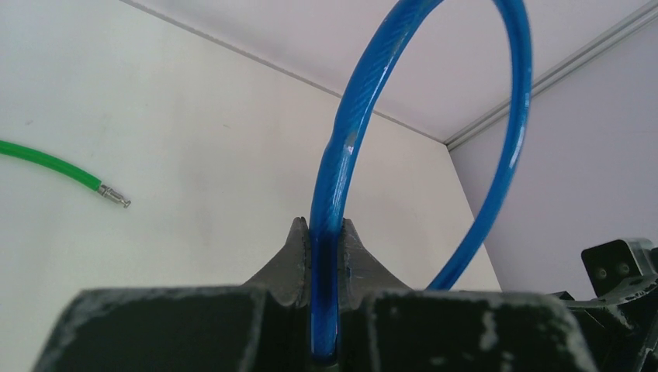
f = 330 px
point column 308, row 156 depth: 58 cm
point column 403, row 212 camera range: 67 cm
point column 198, row 142 distance from lens: 45 cm
